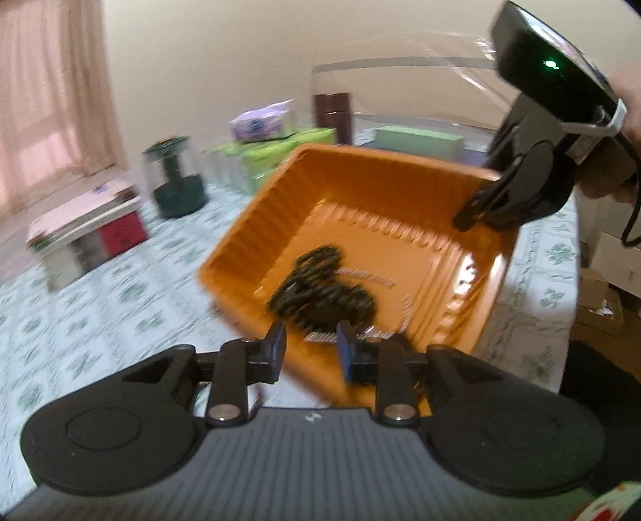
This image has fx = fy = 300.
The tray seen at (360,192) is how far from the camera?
roughly 32 centimetres
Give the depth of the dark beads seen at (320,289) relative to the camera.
roughly 25 centimetres
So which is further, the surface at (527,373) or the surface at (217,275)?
the surface at (217,275)
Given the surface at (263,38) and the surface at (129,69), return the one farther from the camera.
the surface at (263,38)
